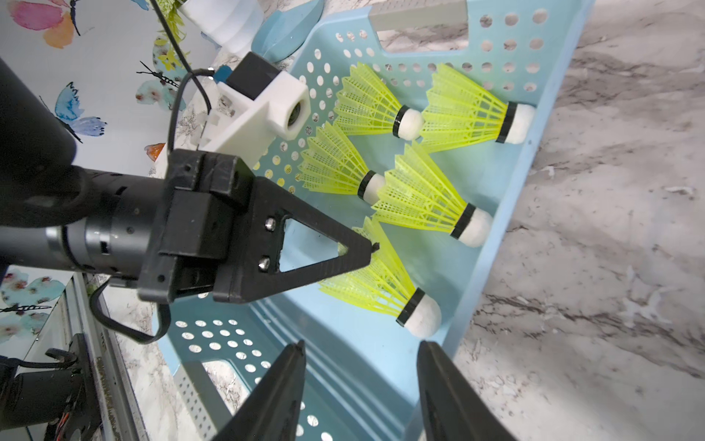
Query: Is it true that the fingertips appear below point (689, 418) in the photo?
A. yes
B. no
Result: B
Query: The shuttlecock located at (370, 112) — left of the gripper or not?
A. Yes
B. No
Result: B
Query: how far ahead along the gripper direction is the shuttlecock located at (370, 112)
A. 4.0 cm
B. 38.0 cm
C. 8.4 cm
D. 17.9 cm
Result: D
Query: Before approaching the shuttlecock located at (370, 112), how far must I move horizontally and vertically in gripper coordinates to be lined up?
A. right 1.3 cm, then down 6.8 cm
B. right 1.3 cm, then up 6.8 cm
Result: B
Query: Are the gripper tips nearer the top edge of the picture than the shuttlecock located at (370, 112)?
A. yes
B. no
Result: B
